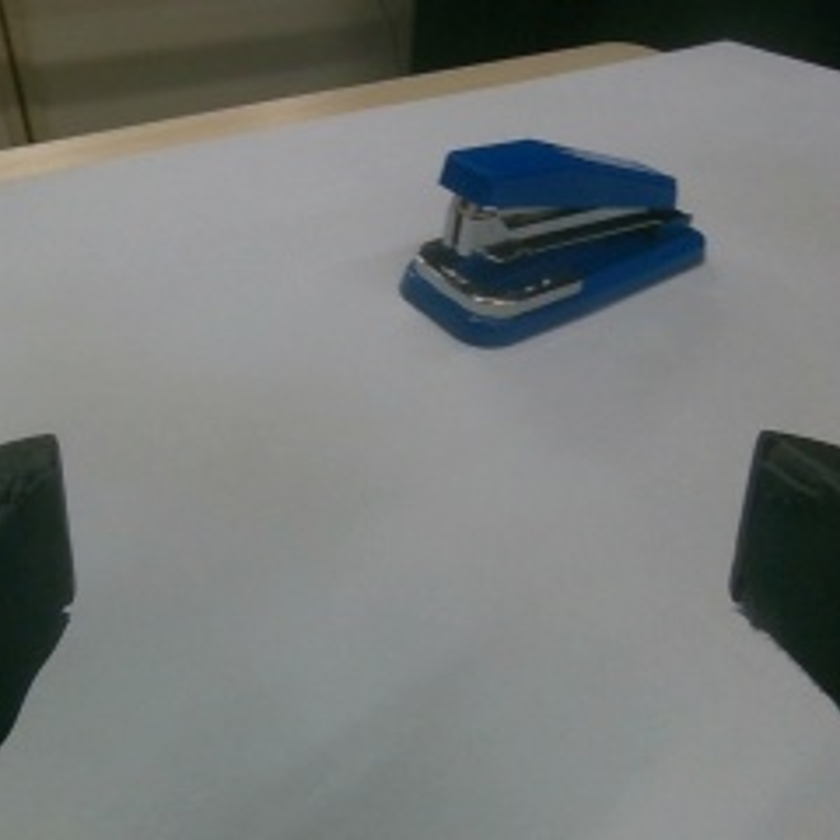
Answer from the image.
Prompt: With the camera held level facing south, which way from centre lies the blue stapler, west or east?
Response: west

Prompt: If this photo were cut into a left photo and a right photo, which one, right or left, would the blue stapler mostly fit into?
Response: right

